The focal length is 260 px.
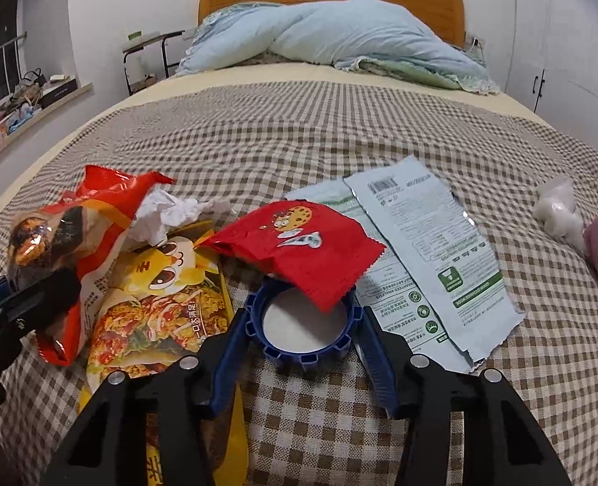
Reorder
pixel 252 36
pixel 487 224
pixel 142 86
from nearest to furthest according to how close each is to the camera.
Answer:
pixel 487 224 → pixel 252 36 → pixel 142 86

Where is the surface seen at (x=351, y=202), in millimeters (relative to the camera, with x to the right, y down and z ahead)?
(39, -30, 190)

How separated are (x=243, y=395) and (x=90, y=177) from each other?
7.00 inches

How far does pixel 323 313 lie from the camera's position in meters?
0.118

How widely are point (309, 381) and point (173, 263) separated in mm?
94

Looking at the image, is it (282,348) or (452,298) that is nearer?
(282,348)

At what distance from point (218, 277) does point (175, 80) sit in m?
1.241

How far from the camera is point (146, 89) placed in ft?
3.023

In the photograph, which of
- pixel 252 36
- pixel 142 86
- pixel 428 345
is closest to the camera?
pixel 428 345

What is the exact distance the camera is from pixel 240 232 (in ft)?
0.445

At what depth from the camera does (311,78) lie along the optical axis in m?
0.588

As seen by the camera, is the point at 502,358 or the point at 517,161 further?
the point at 517,161

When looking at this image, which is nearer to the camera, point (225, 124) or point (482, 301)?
point (482, 301)

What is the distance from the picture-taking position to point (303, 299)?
0.409ft

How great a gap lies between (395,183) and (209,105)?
1.403 feet

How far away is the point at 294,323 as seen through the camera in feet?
0.378

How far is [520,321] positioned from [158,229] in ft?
0.771

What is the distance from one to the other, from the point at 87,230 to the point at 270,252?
9.7 centimetres

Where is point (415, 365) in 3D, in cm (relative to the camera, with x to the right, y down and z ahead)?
(3.7, 3.9, 6.9)

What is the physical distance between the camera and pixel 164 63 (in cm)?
116.8

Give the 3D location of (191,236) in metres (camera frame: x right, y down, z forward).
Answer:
(-0.066, -0.004, 0.147)

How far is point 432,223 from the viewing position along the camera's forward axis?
0.164 metres

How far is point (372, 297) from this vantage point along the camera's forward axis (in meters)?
0.137
